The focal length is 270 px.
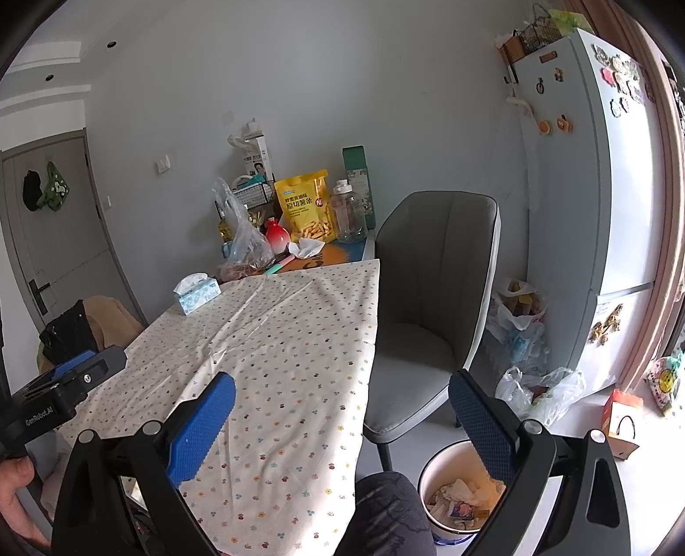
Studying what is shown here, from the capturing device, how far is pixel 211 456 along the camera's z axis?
27.0 centimetres

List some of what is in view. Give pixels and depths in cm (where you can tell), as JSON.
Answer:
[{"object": "white trash bin", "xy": [433, 476], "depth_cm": 50.7}, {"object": "tall white fridge", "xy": [604, 179]}, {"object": "grey upholstered chair", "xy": [433, 297], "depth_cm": 86.3}]

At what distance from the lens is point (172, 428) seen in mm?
64

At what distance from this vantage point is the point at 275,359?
0.45 meters

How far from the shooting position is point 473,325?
0.64 metres

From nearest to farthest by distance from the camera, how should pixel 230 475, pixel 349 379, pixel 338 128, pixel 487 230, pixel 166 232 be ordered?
pixel 230 475
pixel 349 379
pixel 487 230
pixel 338 128
pixel 166 232

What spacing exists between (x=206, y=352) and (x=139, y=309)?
5.931ft

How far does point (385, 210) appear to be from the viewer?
115.0 cm

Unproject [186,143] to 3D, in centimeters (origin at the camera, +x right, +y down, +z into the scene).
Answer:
(-82.3, -73.1, 113.1)

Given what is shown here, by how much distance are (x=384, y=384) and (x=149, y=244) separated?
1655 millimetres

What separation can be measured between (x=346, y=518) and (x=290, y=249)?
34.73 inches

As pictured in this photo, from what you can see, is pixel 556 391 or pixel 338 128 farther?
pixel 338 128

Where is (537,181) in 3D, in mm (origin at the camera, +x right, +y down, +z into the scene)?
(797, -409, 841)

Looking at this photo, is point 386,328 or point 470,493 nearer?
point 470,493

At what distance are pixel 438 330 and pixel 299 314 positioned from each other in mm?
511

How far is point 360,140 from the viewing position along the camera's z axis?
1037 mm

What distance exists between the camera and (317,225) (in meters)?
1.01

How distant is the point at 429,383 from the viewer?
0.68 meters
